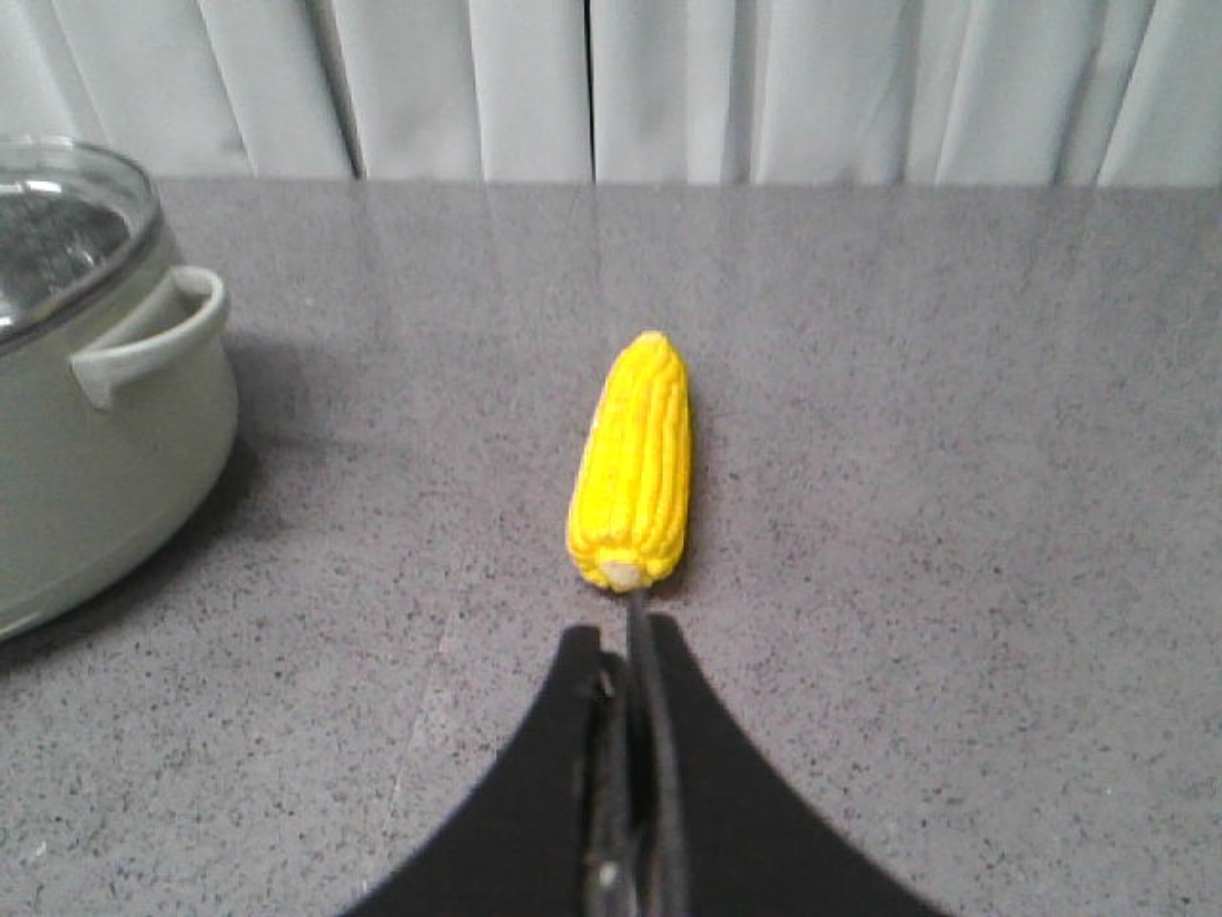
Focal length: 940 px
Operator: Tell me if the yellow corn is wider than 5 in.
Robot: No
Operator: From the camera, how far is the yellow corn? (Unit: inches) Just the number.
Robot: 15.9
